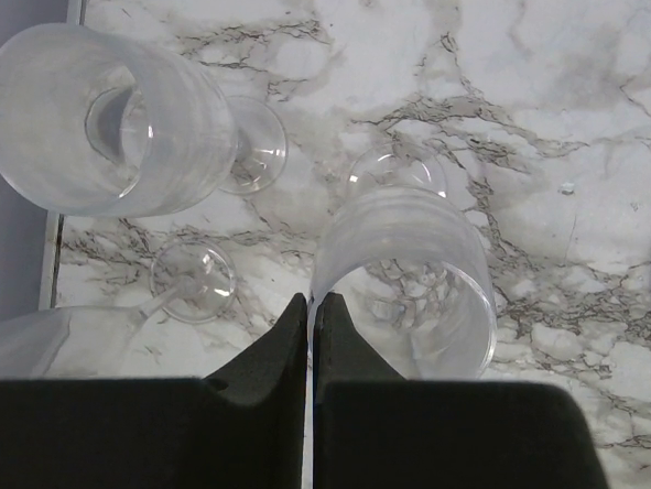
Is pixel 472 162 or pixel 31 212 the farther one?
pixel 31 212

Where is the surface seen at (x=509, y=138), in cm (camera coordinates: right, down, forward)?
(12.4, -7.2, 28.7)

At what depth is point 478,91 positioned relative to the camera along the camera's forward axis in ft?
0.934

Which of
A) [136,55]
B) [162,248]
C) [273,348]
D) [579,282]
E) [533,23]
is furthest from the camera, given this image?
[162,248]

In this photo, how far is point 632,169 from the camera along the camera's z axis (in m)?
0.281

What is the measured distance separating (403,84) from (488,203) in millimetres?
100

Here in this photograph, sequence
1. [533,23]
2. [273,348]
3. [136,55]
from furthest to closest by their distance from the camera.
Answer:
1. [533,23]
2. [136,55]
3. [273,348]

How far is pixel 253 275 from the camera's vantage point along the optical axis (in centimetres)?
32.5

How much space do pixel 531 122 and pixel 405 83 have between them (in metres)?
0.088

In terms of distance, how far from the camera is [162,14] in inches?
11.80

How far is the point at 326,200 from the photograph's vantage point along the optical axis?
12.16 inches

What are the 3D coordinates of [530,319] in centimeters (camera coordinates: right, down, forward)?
(14.9, 5.5, 30.7)

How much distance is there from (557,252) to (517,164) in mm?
69

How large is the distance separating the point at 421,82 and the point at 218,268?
196 millimetres

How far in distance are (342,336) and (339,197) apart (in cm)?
21.4

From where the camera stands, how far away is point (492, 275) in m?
0.305

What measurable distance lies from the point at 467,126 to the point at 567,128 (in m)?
0.066

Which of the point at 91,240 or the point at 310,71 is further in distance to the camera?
the point at 91,240

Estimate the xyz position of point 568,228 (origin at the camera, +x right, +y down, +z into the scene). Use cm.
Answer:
(16.9, -1.1, 29.3)

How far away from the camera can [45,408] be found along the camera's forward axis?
0.106ft

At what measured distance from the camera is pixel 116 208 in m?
0.142

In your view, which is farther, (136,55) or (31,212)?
(31,212)

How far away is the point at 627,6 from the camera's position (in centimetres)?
26.6
